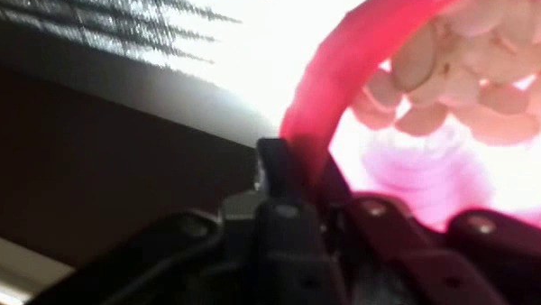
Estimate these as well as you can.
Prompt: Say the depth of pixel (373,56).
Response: I'd say 14.8 cm.

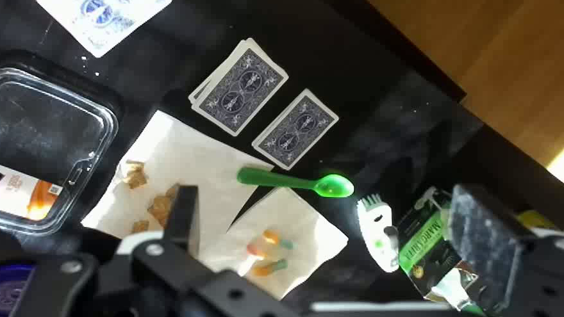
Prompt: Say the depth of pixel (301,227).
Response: I'd say 64.0 cm.

